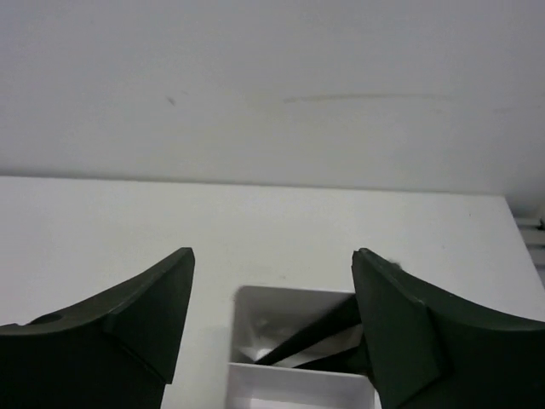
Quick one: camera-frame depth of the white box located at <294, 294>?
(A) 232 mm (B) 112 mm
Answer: A
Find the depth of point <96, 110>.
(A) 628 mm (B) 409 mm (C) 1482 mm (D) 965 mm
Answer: B
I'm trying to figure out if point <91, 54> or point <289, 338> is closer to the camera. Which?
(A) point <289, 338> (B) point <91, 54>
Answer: A
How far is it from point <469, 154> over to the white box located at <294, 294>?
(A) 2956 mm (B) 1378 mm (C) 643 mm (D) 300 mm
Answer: D
